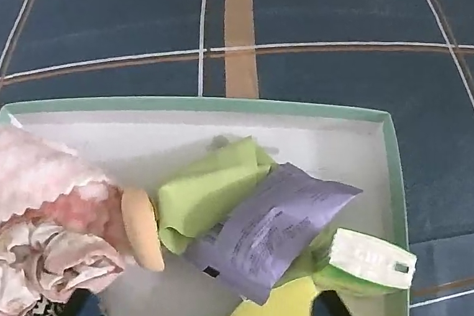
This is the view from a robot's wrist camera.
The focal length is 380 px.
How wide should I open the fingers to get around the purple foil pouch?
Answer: Close to 4.4 centimetres.
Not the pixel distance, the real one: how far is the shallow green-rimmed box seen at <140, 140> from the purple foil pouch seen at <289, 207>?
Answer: I'd say 12.6 centimetres.
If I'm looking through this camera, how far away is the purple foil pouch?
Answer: It's roughly 20.6 centimetres from the lens.
